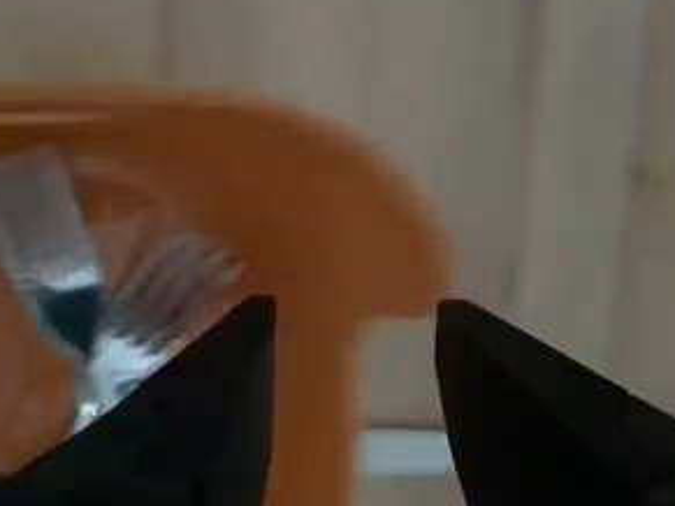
Question: From where the camera sits, does the point at column 33, row 244 lie nearer than the point at column 395, row 326?
Answer: Yes

Question: Find the distance between the point at column 314, row 237 and the camera.
Answer: 24.6 cm

Question: How far does the camera sit from the point at column 390, row 442?
Answer: 28.2 cm

